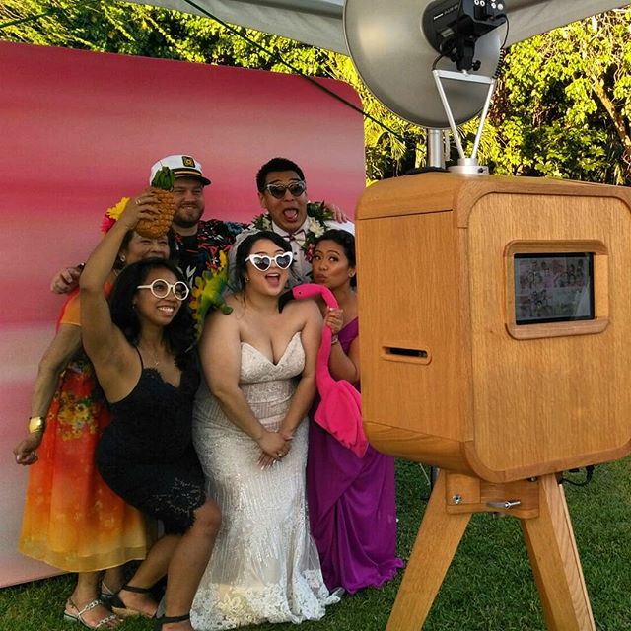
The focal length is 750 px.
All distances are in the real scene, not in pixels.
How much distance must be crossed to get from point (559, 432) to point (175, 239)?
6.53ft

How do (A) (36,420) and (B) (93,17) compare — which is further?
(B) (93,17)

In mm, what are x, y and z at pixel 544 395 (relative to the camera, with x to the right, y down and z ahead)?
(490, 172, 1607)

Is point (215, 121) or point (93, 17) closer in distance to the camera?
point (215, 121)

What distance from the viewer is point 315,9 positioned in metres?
3.93

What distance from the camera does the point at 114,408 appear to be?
8.69 ft

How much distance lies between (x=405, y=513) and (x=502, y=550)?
29.5 inches

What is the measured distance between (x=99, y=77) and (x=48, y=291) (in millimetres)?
1005

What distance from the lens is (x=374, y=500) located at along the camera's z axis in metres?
3.20

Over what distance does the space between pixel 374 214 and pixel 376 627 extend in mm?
1759

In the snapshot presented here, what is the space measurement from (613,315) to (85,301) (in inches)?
63.2

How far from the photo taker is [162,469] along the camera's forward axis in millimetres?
2693

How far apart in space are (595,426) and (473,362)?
417 mm

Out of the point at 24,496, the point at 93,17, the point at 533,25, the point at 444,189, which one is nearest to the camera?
the point at 444,189

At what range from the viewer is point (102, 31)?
35.3 ft

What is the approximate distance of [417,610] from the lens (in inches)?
69.6

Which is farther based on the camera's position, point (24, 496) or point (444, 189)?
point (24, 496)

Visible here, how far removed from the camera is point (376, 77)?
2.04 meters

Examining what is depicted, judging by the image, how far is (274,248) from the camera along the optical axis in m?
2.80

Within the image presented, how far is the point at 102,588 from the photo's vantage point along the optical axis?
10.2 feet

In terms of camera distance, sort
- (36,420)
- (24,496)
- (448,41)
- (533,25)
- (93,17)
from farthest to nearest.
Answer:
(93,17) → (533,25) → (24,496) → (36,420) → (448,41)

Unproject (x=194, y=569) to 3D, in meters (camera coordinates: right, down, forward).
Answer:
(-0.43, 0.91, 2.69)

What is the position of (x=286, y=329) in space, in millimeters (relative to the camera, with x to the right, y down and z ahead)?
(-112, 55, 2898)
